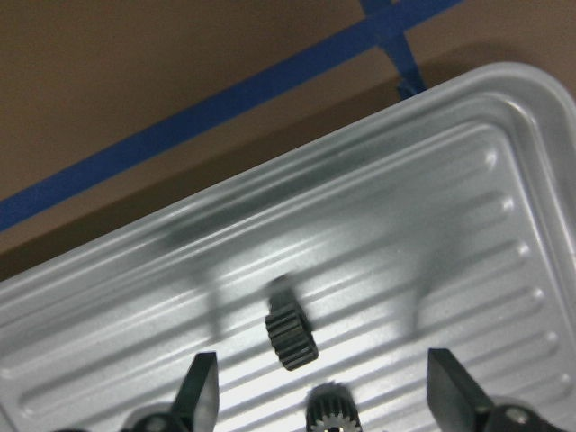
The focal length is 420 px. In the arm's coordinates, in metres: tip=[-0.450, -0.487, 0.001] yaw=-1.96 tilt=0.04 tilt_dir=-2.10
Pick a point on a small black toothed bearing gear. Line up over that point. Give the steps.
Small black toothed bearing gear: at (289, 328)
Where the gripper would land: (319, 361)
Error right in the image ~ -0.011 m
Error up in the image ~ 0.019 m
Image right, in the arm's axes = (cos(yaw), sin(yaw)) = (cos(-1.96), sin(-1.96)) = (-0.379, -0.925)
Image up, in the arm's axes = (-sin(yaw), cos(yaw)) = (0.925, -0.379)
Move = error right * image right + error up * image up = -0.011 * (-0.379, -0.925) + 0.019 * (0.925, -0.379) = (0.022, 0.003) m
New position = tip + move = (-0.450, -0.487) + (0.022, 0.003) = (-0.428, -0.484) m
Length of the move = sqrt(0.022**2 + 0.003**2) = 0.022 m
Already lined up (within 0.02 m)? 0.022 >= 0.02, so no
